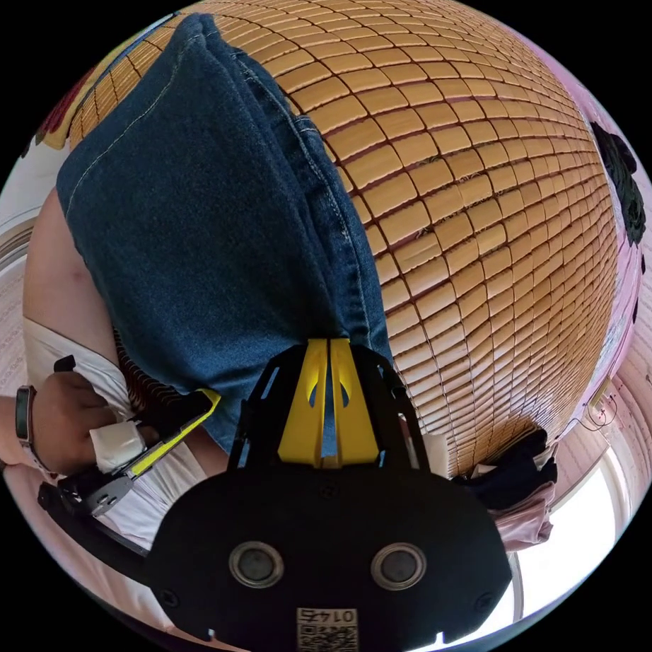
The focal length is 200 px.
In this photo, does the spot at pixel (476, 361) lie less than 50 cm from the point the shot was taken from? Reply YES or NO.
YES
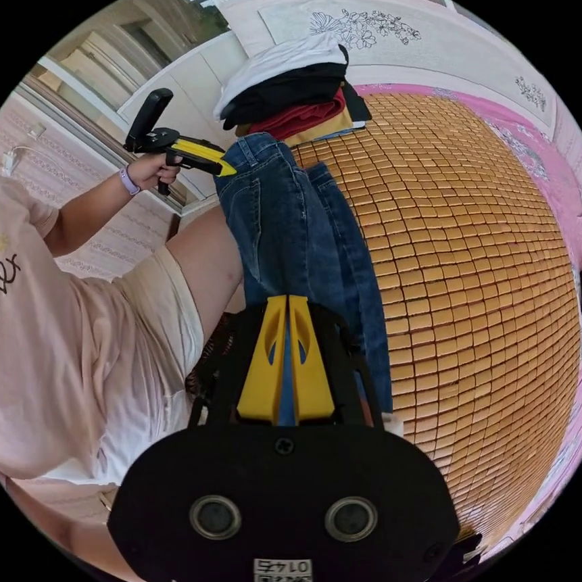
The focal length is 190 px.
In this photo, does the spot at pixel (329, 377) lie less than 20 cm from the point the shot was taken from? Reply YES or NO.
YES
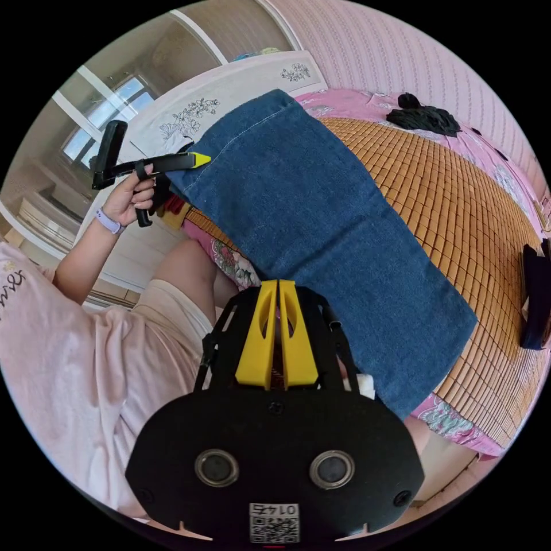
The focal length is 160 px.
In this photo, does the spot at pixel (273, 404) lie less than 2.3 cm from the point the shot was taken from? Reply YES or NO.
NO
